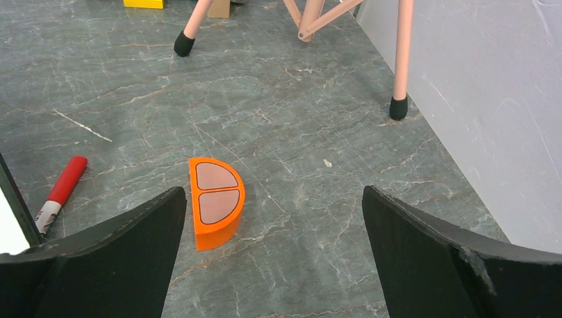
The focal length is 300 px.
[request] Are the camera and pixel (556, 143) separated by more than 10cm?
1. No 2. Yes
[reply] 2. Yes
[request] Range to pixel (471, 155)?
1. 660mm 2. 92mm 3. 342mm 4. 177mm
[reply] 3. 342mm
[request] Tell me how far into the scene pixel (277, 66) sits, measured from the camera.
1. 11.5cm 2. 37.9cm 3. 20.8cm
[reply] 2. 37.9cm
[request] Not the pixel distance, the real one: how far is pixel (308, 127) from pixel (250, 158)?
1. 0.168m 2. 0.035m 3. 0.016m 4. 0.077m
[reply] 4. 0.077m
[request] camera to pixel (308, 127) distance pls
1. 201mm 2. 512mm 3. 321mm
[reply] 3. 321mm
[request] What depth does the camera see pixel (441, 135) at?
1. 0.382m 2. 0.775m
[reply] 1. 0.382m
